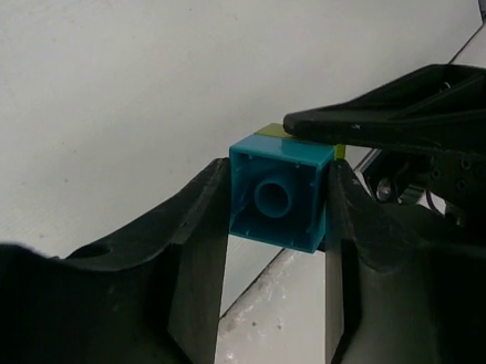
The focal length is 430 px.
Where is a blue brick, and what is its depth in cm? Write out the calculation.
Location: (278, 175)
Opposite edges: (270, 242), (283, 138)
Size in pixels = √((283 − 270)² + (242 − 138)²) = 105 px
True size ≈ 3.5 cm
Depth = focal length × true size ÷ size in pixels = 430 × 3.5 ÷ 105 = 14.3 cm
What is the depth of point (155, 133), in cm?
33.1
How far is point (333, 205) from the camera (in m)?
0.102
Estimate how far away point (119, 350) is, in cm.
6.0
